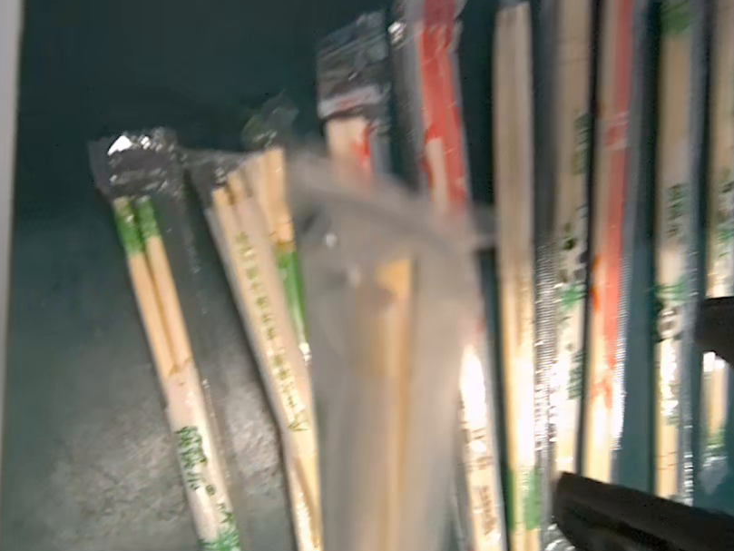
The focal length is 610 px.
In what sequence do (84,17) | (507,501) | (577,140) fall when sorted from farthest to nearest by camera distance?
(507,501)
(577,140)
(84,17)

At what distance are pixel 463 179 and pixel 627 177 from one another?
70mm

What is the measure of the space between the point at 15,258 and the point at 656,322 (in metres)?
0.231

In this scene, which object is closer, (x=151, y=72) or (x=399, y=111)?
(x=151, y=72)

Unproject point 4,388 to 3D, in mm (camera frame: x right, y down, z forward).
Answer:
(-92, 27, 154)

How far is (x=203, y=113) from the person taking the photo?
0.158 metres

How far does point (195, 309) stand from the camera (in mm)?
169

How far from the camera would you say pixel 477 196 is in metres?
0.200

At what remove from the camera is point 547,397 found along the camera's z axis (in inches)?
9.26

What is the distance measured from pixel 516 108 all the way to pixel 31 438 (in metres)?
0.166

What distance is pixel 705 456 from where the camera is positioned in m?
0.290

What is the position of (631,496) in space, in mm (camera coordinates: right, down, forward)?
(61, 48, 142)

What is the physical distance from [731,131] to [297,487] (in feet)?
0.678

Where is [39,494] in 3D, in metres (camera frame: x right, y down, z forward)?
(-0.089, 0.056, 0.165)

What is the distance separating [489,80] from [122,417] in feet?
0.470

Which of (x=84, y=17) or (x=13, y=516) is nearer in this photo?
(x=84, y=17)

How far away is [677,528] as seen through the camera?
132 millimetres

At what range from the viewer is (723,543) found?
0.126 meters

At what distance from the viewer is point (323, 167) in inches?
6.76

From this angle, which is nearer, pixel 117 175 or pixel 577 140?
pixel 117 175

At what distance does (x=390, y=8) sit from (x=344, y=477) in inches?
5.00

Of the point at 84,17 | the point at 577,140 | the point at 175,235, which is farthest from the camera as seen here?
the point at 577,140

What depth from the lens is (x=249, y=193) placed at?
167 millimetres
